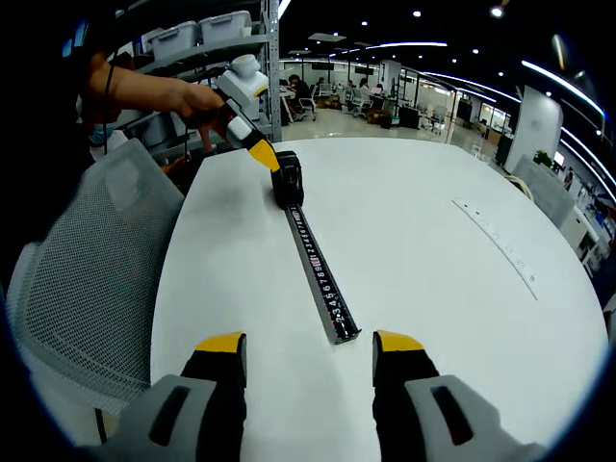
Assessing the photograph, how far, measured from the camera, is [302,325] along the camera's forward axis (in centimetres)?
19.6

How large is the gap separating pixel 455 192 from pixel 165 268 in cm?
62.3

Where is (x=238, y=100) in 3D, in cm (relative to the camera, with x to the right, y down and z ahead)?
(-11.4, -21.2, 24.8)

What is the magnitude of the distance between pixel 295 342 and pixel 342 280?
0.092 m

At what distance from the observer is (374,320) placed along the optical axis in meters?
0.198

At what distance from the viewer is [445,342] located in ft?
0.555

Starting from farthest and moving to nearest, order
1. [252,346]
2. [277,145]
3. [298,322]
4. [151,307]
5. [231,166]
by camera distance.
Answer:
[277,145], [231,166], [151,307], [298,322], [252,346]

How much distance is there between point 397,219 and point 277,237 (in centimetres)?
20.0

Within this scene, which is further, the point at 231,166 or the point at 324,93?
the point at 324,93

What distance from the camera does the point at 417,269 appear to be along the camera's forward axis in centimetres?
24.7

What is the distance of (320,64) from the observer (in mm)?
4328

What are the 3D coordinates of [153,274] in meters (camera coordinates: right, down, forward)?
(-0.260, 0.062, 0.257)

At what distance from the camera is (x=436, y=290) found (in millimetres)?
221

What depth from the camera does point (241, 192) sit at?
0.387 m

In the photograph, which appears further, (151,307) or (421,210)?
(421,210)

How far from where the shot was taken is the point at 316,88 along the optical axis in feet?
14.262

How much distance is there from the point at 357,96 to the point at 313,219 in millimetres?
5110
